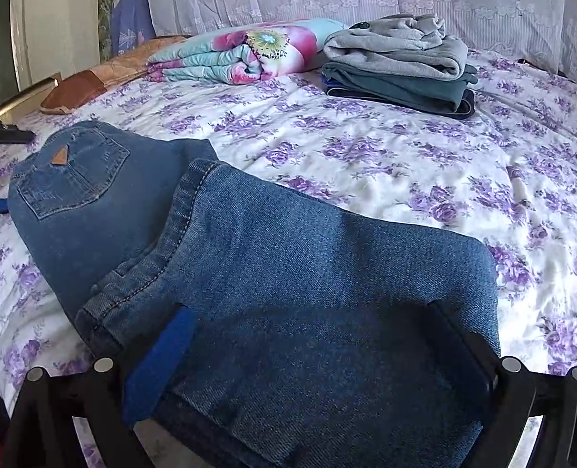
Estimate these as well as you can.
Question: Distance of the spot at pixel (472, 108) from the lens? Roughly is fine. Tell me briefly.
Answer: Around 410 millimetres.

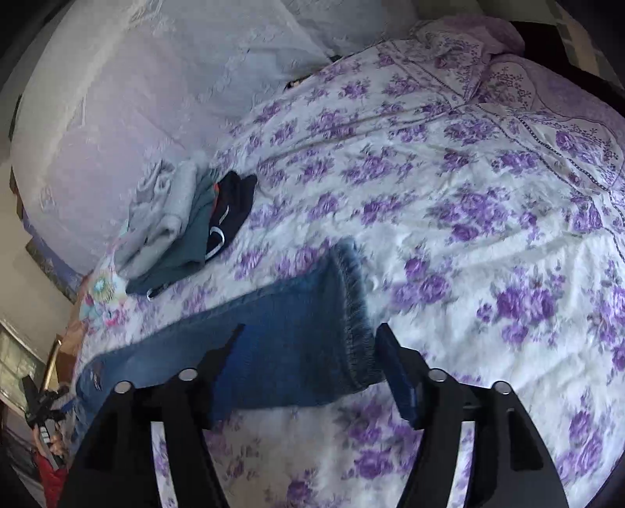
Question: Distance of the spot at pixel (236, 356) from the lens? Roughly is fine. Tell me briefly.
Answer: Around 93 millimetres.

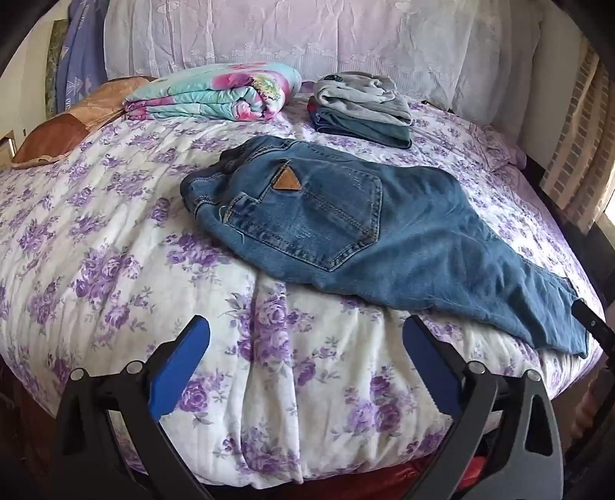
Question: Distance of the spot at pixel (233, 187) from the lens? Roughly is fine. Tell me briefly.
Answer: Around 187 millimetres.

